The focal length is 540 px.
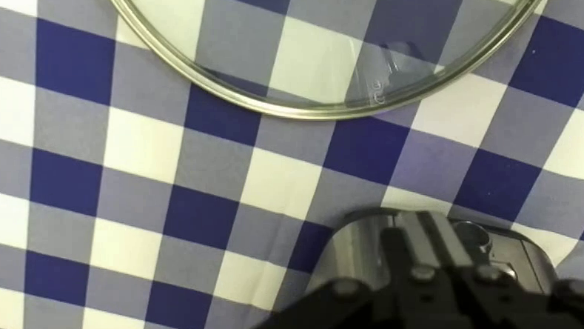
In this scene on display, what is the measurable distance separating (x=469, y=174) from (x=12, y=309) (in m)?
0.339

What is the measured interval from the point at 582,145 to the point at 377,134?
122mm

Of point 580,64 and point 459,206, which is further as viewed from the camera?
point 459,206

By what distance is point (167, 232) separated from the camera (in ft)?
1.201

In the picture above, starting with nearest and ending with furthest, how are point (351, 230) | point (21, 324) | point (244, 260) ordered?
point (351, 230) < point (244, 260) < point (21, 324)

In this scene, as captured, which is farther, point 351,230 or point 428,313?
point 351,230

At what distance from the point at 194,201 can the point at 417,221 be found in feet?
0.715

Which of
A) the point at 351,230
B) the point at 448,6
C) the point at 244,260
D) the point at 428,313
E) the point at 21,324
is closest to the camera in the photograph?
the point at 428,313

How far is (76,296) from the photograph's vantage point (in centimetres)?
39.7

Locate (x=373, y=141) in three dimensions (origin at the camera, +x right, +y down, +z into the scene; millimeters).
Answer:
(49, -13, 326)

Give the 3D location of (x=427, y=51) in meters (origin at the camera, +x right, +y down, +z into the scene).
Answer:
(0.075, -0.062, 0.299)

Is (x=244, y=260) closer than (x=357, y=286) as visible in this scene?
No

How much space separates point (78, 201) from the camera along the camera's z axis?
1.182 ft

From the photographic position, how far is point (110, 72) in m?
0.320

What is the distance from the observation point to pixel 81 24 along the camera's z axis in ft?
1.013

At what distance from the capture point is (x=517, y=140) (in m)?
0.318

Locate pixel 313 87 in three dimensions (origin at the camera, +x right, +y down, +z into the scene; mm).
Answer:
(13, -44, 313)

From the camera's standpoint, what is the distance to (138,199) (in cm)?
35.6

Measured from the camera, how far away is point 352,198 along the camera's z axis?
34.4 centimetres

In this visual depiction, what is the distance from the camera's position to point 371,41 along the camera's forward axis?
0.982ft

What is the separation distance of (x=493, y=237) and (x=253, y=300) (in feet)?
0.563

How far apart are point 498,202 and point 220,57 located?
0.629ft

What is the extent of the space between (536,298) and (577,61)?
22.3cm
